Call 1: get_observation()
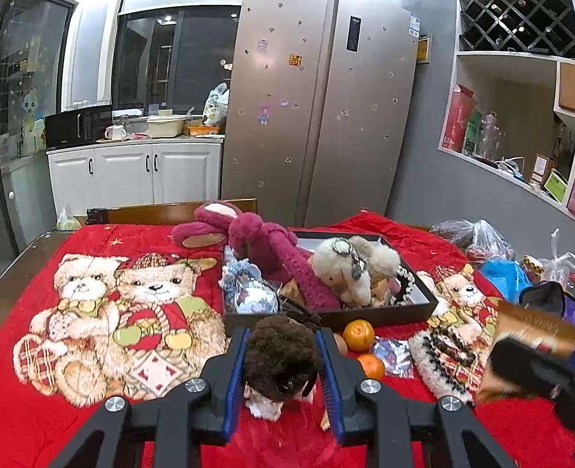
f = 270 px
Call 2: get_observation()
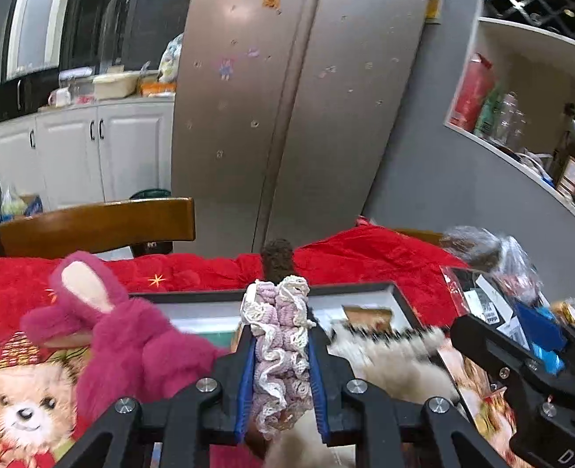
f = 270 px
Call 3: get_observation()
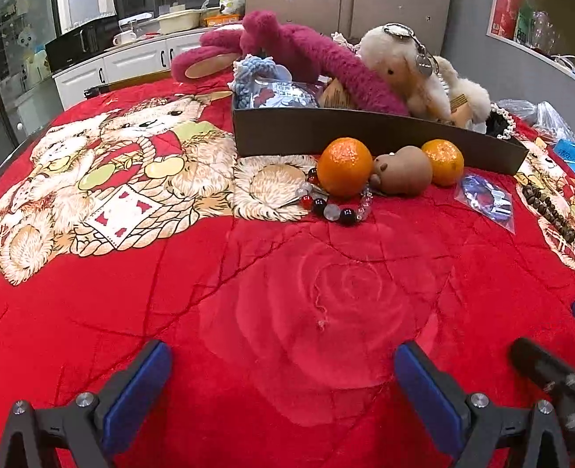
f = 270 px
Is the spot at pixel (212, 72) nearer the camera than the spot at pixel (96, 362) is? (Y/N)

N

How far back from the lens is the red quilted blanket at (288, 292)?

Somewhere near 0.13 metres.

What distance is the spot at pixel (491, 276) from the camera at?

Its depth is about 0.14 metres.

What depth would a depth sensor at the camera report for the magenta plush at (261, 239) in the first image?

Roughly 0.36 metres.

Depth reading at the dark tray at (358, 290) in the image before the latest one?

The camera is 0.30 metres from the dark tray at (358, 290) in the image before the latest one.

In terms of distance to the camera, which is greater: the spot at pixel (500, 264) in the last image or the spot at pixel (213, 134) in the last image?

The spot at pixel (213, 134) in the last image lies farther out.

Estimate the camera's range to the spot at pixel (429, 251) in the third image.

Its depth is about 0.15 metres.

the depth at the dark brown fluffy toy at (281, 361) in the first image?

The dark brown fluffy toy at (281, 361) in the first image sits about 0.09 metres away.

